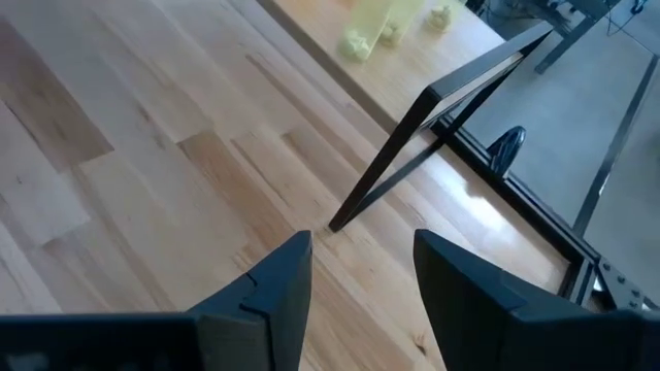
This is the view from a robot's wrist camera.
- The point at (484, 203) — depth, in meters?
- around 0.405 meters
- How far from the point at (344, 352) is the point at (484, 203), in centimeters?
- around 25.0 centimeters
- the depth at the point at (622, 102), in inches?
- around 102.1 inches
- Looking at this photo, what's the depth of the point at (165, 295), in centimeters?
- around 24.3 centimeters
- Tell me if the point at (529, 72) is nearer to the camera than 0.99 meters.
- no
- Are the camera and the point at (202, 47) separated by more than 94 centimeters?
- no
